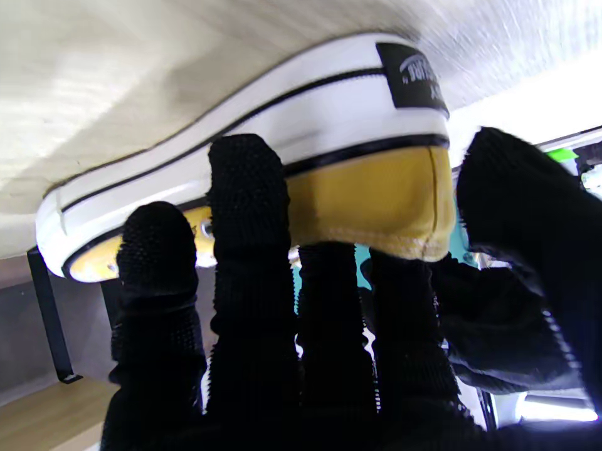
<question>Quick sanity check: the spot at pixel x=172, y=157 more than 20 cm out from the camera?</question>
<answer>No.</answer>
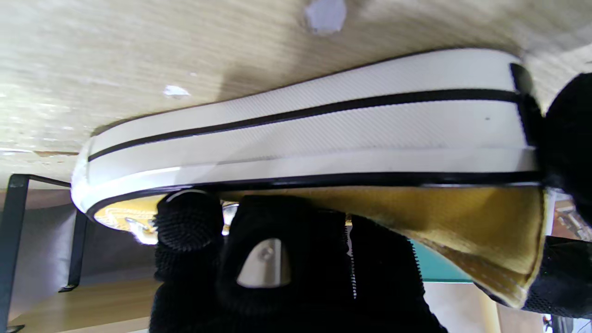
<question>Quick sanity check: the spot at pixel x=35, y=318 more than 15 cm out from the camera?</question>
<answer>Yes.</answer>
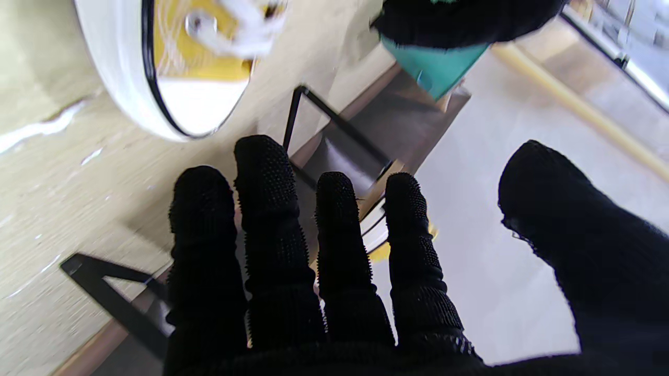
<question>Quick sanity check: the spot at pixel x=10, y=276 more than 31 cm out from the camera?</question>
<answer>No.</answer>
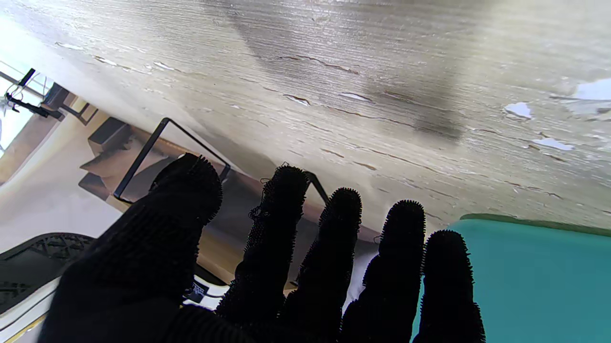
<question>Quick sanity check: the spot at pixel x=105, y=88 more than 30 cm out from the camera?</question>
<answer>Yes.</answer>
